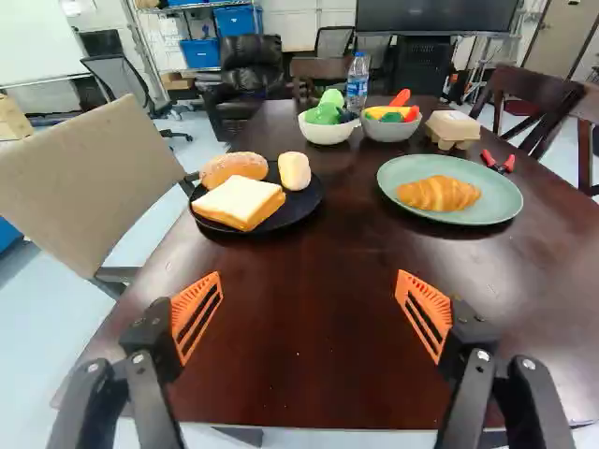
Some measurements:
In this picture, how far from the camera is the sandwich at (239, 202)?
(1) 0.166 m (2) 0.357 m (3) 0.770 m (4) 1.658 m
Answer:
2
What depth would a depth sensor at the camera report for the round green plate at (504, 198)?
(1) 0.402 m (2) 0.239 m (3) 0.676 m
Answer:
1
In this picture, how far from the camera is the bottle at (357, 81)?
(1) 0.357 m (2) 0.664 m (3) 0.192 m
Answer:
2
How far off is the golden croissant at (439, 192) from whoever took this picture?
(1) 0.378 m (2) 0.561 m (3) 1.234 m (4) 0.832 m
Answer:
1
What's the camera's distance to the white bowl at (328, 132)?
(1) 0.588 m (2) 0.930 m
Answer:
1
Depth to point (387, 148), please.
(1) 4.680 m (2) 1.201 m (3) 0.608 m (4) 2.371 m
Answer:
3
